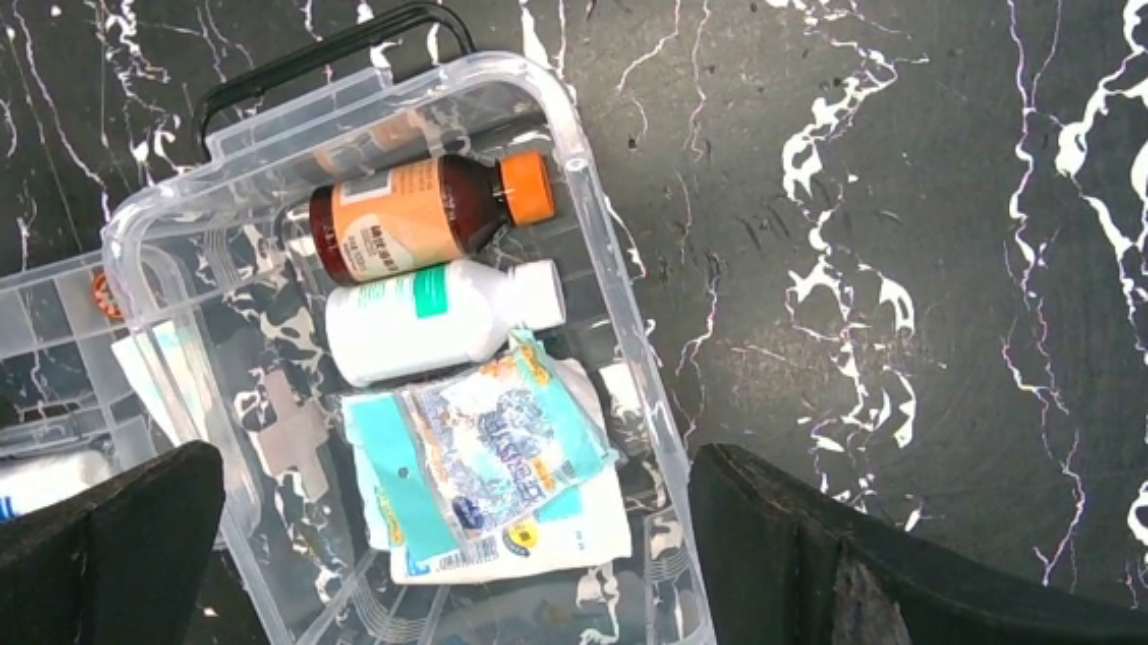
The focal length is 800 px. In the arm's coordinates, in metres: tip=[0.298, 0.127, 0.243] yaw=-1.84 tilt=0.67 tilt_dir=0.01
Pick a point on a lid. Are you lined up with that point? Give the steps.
Lid: pixel (526, 182)
Spot straight below the gripper: (566, 298)
Error right in the image ≈ -0.017 m
Error up in the image ≈ 0.049 m
Image right, in the arm's axes = (cos(yaw), sin(yaw)) = (cos(-1.84), sin(-1.84)) = (-0.266, -0.964)
Image up, in the arm's axes = (-sin(yaw), cos(yaw)) = (0.964, -0.266)
Move = error right · image right + error up · image up = -0.017 · (-0.266, -0.964) + 0.049 · (0.964, -0.266) = (0.052, 0.003) m
New position = tip + move = (0.298, 0.127) + (0.052, 0.003) = (0.350, 0.130) m
Distance to move = √(0.052² + 0.003²) = 0.052 m
Lined up (within 0.02 m)? 0.052 ≥ 0.02, so no
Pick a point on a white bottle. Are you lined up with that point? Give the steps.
White bottle: pixel (440, 318)
Spot straight below the gripper: (566, 298)
Error right in the image ≈ -0.051 m
Error up in the image ≈ -0.008 m
Image right, in the arm's axes = (cos(yaw), sin(yaw)) = (cos(-1.84), sin(-1.84)) = (-0.266, -0.964)
Image up, in the arm's axes = (-sin(yaw), cos(yaw)) = (0.964, -0.266)
Move = error right · image right + error up · image up = -0.051 · (-0.266, -0.964) + (-0.008) · (0.964, -0.266) = (0.006, 0.051) m
New position = tip + move = (0.298, 0.127) + (0.006, 0.051) = (0.304, 0.178) m
Distance to move = √(0.006² + 0.051²) = 0.051 m
Lined up (within 0.02 m)? 0.051 ≥ 0.02, so no
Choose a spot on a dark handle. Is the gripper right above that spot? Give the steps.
Dark handle: pixel (408, 15)
Spot straight below the gripper: (566, 298)
Error right in the image ≈ -0.075 m
Error up in the image ≈ 0.119 m
Image right, in the arm's axes = (cos(yaw), sin(yaw)) = (cos(-1.84), sin(-1.84)) = (-0.266, -0.964)
Image up, in the arm's axes = (-sin(yaw), cos(yaw)) = (0.964, -0.266)
Move = error right · image right + error up · image up = -0.075 · (-0.266, -0.964) + 0.119 · (0.964, -0.266) = (0.135, 0.041) m
New position = tip + move = (0.298, 0.127) + (0.135, 0.041) = (0.433, 0.168) m
Distance to move = √(0.135² + 0.041²) = 0.141 m
Lined up (within 0.02 m)? 0.141 ≥ 0.02, so no
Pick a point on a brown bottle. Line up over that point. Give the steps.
Brown bottle: pixel (404, 218)
Spot straight below the gripper: (566, 298)
Error right in the image ≈ -0.065 m
Error up in the image ≈ 0.034 m
Image right, in the arm's axes = (cos(yaw), sin(yaw)) = (cos(-1.84), sin(-1.84)) = (-0.266, -0.964)
Image up, in the arm's axes = (-sin(yaw), cos(yaw)) = (0.964, -0.266)
Move = error right · image right + error up · image up = -0.065 · (-0.266, -0.964) + 0.034 · (0.964, -0.266) = (0.050, 0.054) m
New position = tip + move = (0.298, 0.127) + (0.050, 0.054) = (0.348, 0.181) m
Distance to move = √(0.050² + 0.054²) = 0.074 m
Already lined up (within 0.02 m)? 0.074 ≥ 0.02, so no
